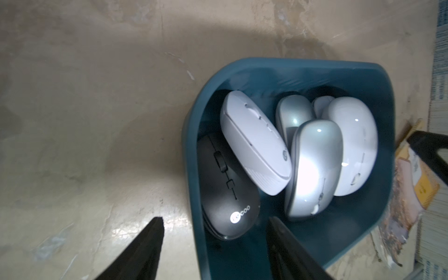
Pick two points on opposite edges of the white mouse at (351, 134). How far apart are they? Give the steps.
Real size ≈ 9.1 cm
Opposite edges: (345, 96), (360, 187)
Size in pixels = √((360 − 345)² + (187 − 96)²) = 92 px
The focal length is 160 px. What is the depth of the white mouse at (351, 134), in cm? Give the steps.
Distance from the camera = focal length × real size ÷ size in pixels = 160 × 9.1 ÷ 92 = 15.8 cm
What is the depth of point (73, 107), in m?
0.11
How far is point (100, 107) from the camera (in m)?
0.12
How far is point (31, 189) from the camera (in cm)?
10.2
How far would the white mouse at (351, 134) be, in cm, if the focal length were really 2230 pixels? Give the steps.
Distance from the camera = focal length × real size ÷ size in pixels = 2230 × 9.1 ÷ 92 = 220.6 cm
